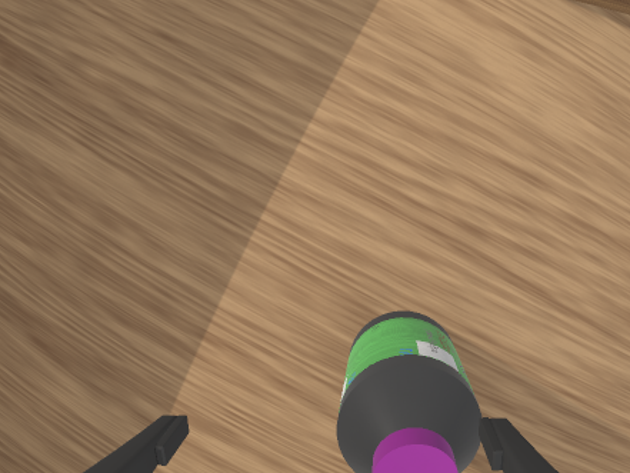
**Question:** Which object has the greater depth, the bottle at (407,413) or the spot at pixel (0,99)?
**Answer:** The spot at pixel (0,99).

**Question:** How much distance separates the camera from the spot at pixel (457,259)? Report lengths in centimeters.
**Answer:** 28.8 centimeters.

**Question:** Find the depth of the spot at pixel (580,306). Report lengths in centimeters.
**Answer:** 28.2 centimeters.

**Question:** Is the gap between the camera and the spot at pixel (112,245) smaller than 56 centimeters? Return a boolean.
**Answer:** True

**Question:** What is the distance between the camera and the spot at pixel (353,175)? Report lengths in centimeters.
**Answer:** 29.0 centimeters.

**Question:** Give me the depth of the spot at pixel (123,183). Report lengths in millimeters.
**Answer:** 307 millimeters.

